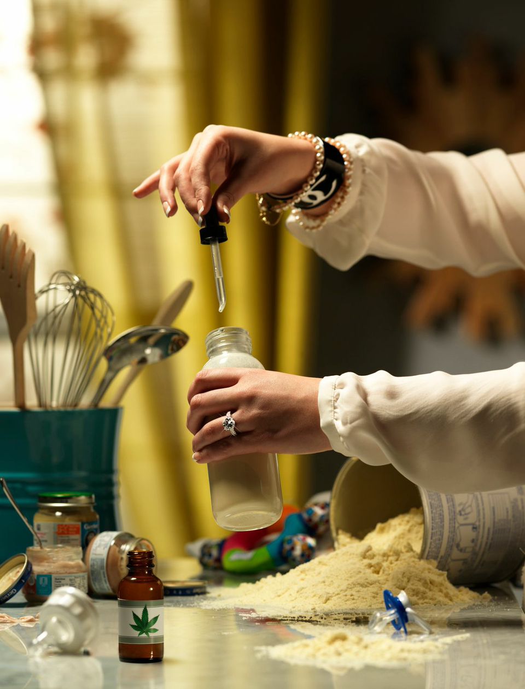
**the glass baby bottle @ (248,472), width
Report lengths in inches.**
1.9 in

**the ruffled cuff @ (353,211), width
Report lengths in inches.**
4.5 in

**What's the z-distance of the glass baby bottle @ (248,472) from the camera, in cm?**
93.4 cm

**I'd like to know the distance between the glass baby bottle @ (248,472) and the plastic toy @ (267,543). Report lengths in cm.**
30.0 cm

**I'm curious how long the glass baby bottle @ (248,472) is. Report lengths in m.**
0.148 m

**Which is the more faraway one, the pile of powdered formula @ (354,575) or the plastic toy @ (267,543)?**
The plastic toy

